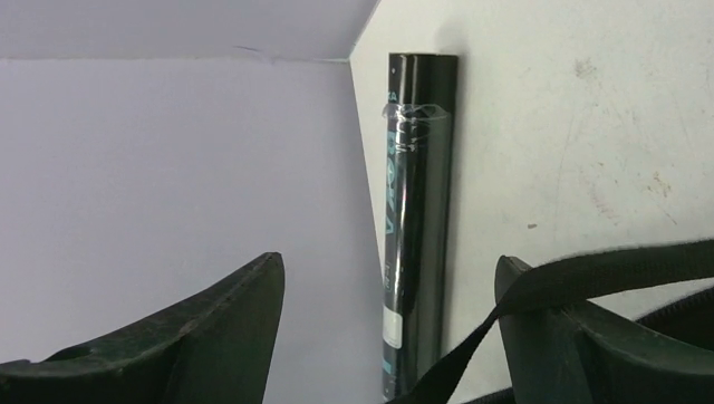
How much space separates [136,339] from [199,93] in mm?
720

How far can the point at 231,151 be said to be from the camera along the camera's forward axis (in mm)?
747

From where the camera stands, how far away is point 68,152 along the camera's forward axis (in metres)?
0.691

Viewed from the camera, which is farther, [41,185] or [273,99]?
[273,99]

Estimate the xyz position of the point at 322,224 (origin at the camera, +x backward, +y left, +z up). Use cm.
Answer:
(-76.2, 5.1, -3.6)

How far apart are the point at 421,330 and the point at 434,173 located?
0.172 metres

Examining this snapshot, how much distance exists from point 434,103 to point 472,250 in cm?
15.0

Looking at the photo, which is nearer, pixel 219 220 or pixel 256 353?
pixel 256 353

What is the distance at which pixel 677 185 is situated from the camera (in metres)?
0.254

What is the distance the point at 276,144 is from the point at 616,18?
556 millimetres

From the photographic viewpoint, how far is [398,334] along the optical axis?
1.731 feet

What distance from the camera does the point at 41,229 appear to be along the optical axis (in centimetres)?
66.8

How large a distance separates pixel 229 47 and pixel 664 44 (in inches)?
24.73

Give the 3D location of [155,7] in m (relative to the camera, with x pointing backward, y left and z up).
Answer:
(-0.653, 0.261, 0.254)

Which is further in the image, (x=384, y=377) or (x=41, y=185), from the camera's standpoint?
(x=41, y=185)

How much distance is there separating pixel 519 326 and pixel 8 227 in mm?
729

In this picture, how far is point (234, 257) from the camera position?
724mm

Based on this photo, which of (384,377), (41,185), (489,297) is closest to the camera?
(489,297)

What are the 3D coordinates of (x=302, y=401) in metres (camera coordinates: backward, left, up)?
(-0.717, 0.078, -0.293)

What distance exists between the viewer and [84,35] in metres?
0.683

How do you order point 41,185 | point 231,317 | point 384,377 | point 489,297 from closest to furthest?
point 231,317
point 489,297
point 384,377
point 41,185

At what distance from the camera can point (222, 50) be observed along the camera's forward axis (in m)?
0.753

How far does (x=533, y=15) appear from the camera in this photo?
364 millimetres
